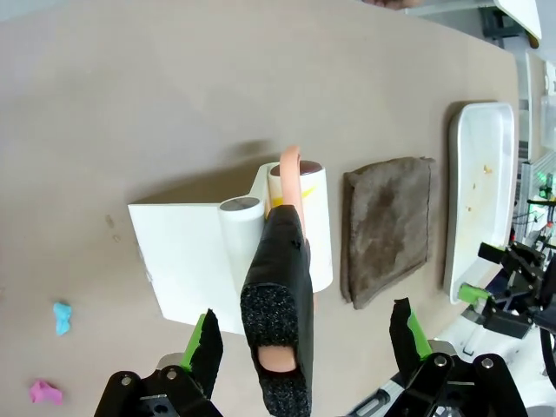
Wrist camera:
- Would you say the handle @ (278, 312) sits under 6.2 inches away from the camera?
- Yes.
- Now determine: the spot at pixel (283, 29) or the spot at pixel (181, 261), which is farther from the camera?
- The spot at pixel (283, 29).
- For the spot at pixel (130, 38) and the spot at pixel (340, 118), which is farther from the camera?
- The spot at pixel (340, 118).
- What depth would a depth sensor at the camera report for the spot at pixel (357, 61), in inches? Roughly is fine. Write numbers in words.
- Twelve inches.
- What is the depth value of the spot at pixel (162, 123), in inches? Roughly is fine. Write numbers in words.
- Nine inches.
